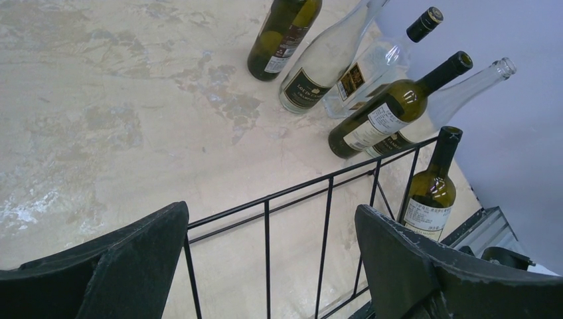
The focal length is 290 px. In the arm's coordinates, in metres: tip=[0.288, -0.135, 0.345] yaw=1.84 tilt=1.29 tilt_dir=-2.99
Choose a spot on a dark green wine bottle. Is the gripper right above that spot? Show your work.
Dark green wine bottle: at (427, 206)
Spot straight below the gripper: (190, 261)
Offset right in the image ≈ 0.326 m
Offset up in the image ≈ 0.082 m
Image right, in the arm's axes = (cos(yaw), sin(yaw)) = (cos(1.84), sin(1.84)) = (-0.266, 0.964)
Image up, in the arm's axes = (-sin(yaw), cos(yaw)) = (-0.964, -0.266)
Move = offset right * image right + offset up * image up = 0.326 * (-0.266, 0.964) + 0.082 * (-0.964, -0.266) = (-0.166, 0.292) m
Goal = tip + move = (0.288, -0.135) + (-0.166, 0.292) = (0.122, 0.157) m
Distance to move = sqrt((-0.166)^2 + 0.292^2) = 0.336 m
Lined up (within 0.02 m)? 0.336 >= 0.02, so no
